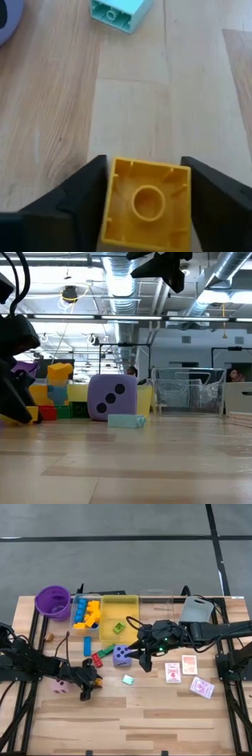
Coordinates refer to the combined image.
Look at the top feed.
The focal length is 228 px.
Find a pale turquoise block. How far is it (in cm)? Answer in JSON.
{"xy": [120, 14], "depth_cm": 14.8}
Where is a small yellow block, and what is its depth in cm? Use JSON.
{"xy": [145, 203], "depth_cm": 9.1}
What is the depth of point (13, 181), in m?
0.10
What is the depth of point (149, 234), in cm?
8.6
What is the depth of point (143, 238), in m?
0.09
